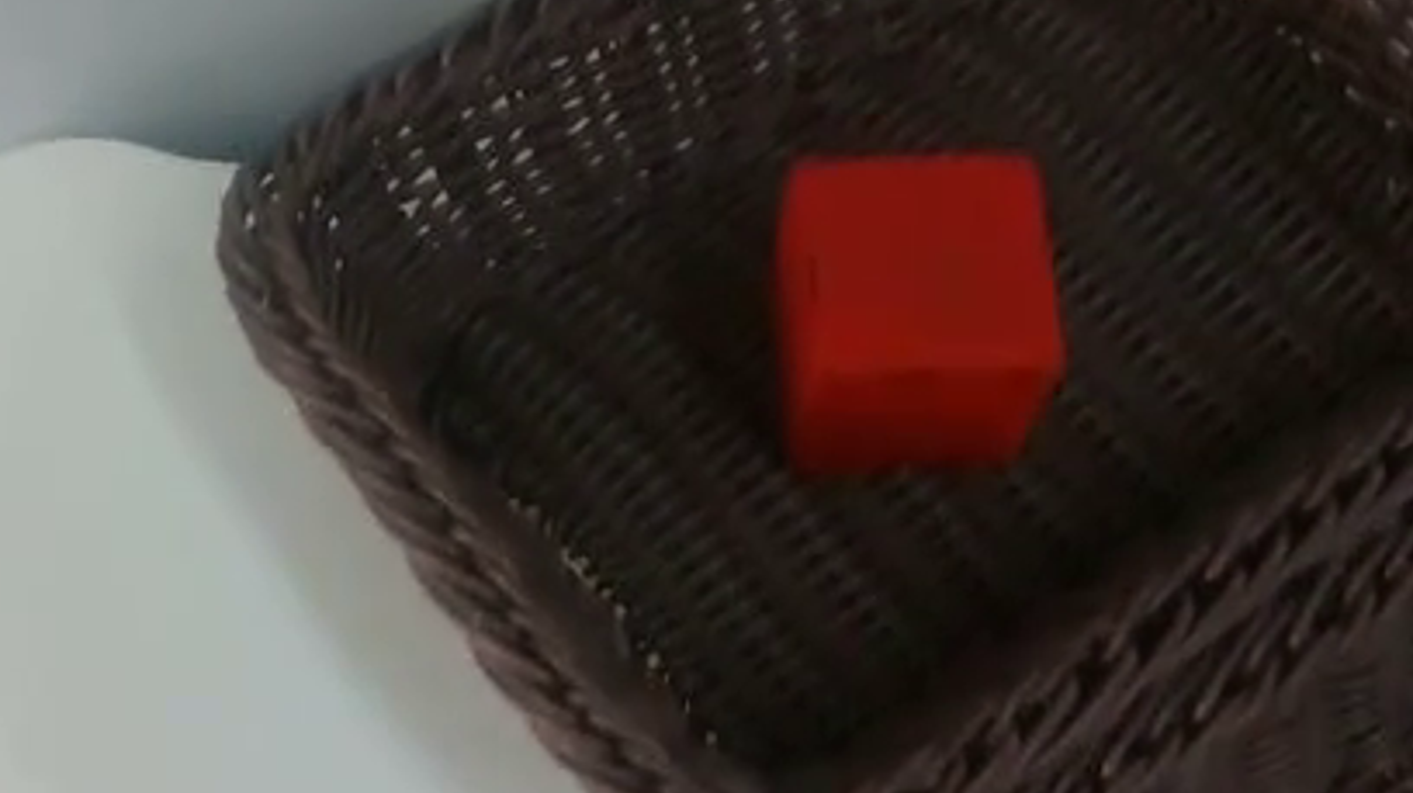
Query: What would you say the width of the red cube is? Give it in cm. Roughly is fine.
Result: 5 centimetres.
